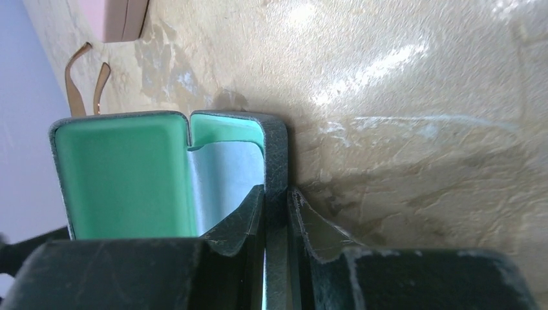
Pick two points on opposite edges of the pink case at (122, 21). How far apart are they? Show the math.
Physical span ≈ 4.2 cm
Endpoints: (88, 21), (143, 21)
Apparent span = 143 − 88 = 55 px
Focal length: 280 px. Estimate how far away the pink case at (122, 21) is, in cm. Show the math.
Depth = focal length × physical span ÷ apparent span = 280 × 4.2 ÷ 55 = 21.4 cm
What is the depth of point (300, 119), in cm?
13.1
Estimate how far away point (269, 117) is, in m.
0.135
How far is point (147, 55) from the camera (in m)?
0.232
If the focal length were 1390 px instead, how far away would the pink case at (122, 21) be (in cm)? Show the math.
Depth = focal length × physical span ÷ apparent span = 1390 × 4.2 ÷ 55 = 106.1 cm
